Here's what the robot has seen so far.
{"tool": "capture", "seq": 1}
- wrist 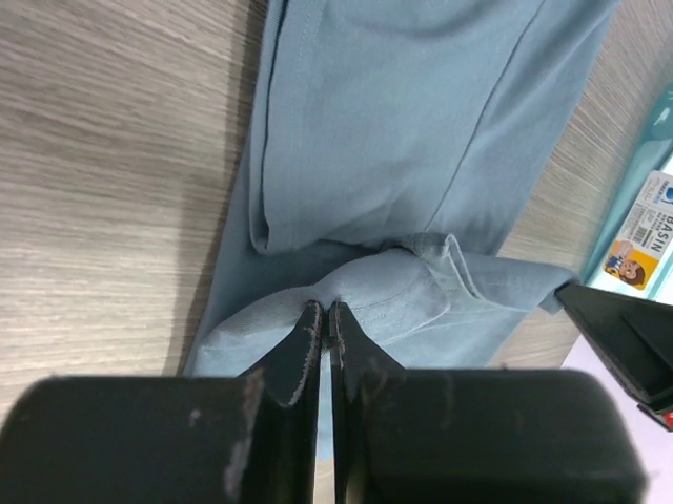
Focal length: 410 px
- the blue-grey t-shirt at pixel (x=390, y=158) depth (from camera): 22.1 centimetres.
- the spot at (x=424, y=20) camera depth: 20.0 centimetres.
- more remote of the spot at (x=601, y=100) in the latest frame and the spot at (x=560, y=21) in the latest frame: The spot at (x=601, y=100) in the latest frame.
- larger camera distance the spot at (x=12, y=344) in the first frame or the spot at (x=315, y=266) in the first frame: The spot at (x=315, y=266) in the first frame.
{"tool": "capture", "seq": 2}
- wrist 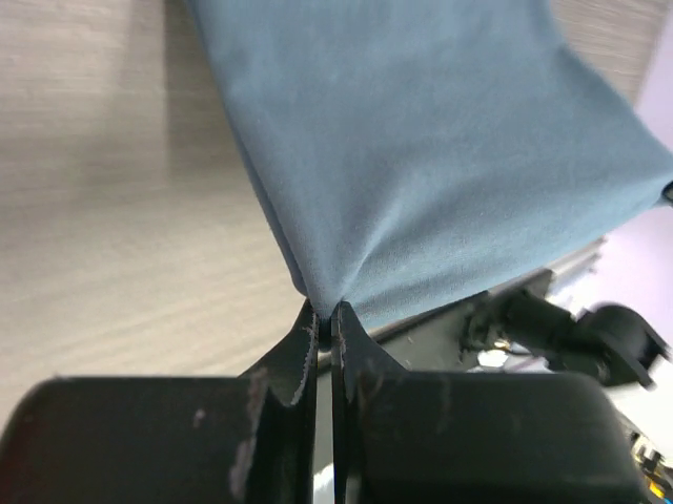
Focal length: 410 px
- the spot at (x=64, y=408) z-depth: 3.2 centimetres.
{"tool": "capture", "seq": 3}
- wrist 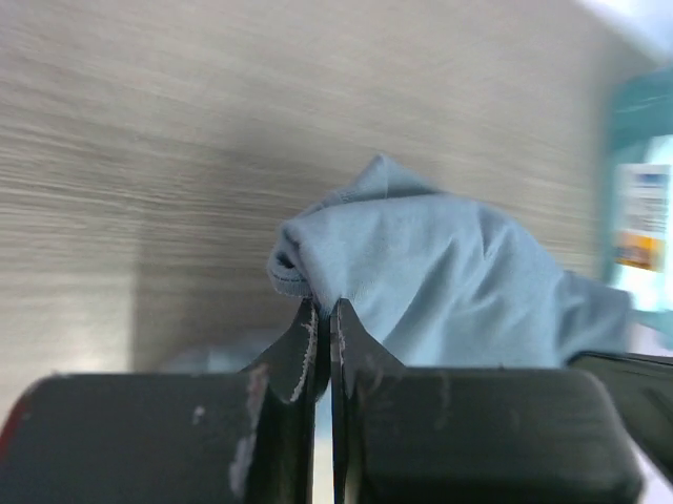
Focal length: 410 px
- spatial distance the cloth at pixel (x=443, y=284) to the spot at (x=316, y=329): 8.7 centimetres.
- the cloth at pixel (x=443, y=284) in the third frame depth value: 18.2 centimetres.
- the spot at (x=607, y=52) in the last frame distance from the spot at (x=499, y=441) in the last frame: 56.0 centimetres.
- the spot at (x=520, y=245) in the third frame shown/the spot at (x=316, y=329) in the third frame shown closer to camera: The spot at (x=316, y=329) in the third frame shown.
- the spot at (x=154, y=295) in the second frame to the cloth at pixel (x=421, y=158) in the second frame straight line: 14.7 centimetres.
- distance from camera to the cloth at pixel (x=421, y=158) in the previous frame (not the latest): 19.2 centimetres.
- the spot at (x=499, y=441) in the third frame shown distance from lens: 3.1 centimetres.
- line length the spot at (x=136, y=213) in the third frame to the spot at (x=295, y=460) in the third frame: 20.6 centimetres.
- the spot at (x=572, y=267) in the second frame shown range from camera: 63.0 centimetres.
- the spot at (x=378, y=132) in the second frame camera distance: 19.3 centimetres.
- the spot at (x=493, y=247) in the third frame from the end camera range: 31.0 centimetres.
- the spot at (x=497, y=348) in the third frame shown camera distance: 20.5 centimetres.
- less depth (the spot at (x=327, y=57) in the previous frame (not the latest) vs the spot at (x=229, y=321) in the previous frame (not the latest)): The spot at (x=327, y=57) in the previous frame (not the latest).
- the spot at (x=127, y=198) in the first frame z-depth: 15.4 centimetres.
